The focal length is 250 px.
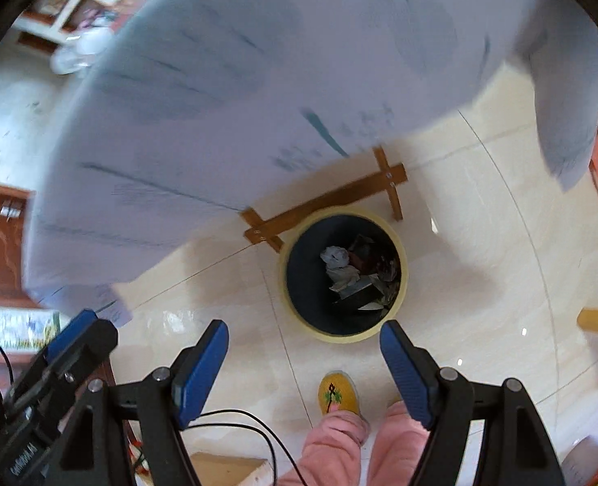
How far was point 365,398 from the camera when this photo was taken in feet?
1.889

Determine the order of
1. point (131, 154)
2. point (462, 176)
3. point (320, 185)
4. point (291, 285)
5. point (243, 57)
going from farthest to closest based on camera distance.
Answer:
point (320, 185), point (462, 176), point (291, 285), point (131, 154), point (243, 57)

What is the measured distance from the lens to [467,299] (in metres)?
0.508

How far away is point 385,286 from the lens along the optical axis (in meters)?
0.564

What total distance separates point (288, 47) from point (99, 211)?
0.151 meters

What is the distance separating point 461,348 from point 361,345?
27.2cm

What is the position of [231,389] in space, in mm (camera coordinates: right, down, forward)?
(-250, 531, 775)

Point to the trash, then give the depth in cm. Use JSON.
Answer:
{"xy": [355, 271], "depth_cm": 59.6}

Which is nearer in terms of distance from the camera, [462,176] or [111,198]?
[111,198]

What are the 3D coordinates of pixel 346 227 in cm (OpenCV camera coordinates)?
(9.7, -3.2, 50.0)

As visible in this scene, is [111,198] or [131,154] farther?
[111,198]

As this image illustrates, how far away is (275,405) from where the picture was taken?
69.1 centimetres

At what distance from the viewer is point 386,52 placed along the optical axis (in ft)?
0.271

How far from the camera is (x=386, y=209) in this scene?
0.631m

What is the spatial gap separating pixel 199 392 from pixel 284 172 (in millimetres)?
144

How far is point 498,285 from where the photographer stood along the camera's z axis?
0.475m

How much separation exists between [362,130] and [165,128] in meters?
0.114

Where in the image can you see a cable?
[272,450]

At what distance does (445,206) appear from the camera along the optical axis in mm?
566
